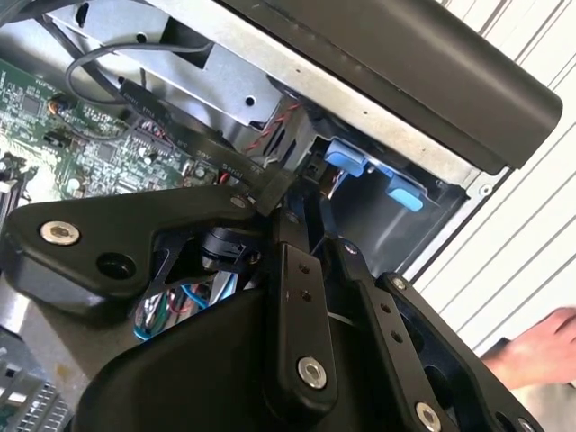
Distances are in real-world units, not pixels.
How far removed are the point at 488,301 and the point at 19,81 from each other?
18.81 inches

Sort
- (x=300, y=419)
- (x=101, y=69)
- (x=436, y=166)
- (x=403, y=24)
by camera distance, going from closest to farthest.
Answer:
(x=300, y=419)
(x=403, y=24)
(x=436, y=166)
(x=101, y=69)

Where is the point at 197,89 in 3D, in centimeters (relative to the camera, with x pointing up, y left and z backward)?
(6.7, 4.8, -19.0)

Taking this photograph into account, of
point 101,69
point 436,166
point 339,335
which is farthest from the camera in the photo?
point 101,69

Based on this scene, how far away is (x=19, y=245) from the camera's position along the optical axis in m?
0.063

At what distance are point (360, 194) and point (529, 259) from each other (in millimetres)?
243

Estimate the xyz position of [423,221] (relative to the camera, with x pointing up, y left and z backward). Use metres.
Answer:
(-0.004, -0.066, -0.172)

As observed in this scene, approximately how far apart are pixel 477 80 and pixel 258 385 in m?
0.122

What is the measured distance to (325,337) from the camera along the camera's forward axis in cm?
7.6

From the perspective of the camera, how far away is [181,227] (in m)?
0.093

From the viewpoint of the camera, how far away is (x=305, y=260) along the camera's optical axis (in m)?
0.099

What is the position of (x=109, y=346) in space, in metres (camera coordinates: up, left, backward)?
(-0.024, 0.033, -0.066)

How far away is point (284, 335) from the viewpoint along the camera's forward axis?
0.071m

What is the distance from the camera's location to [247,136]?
0.287 metres

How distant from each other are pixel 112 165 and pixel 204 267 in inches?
8.75

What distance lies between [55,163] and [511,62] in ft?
1.020

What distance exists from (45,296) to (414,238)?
15.3cm

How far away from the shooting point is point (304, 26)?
0.114 metres

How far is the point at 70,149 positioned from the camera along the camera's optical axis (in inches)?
11.05

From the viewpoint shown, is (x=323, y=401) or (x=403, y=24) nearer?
(x=323, y=401)

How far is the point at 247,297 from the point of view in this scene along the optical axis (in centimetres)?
8.8

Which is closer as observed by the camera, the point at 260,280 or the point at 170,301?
the point at 260,280

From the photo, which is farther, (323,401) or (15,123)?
(15,123)
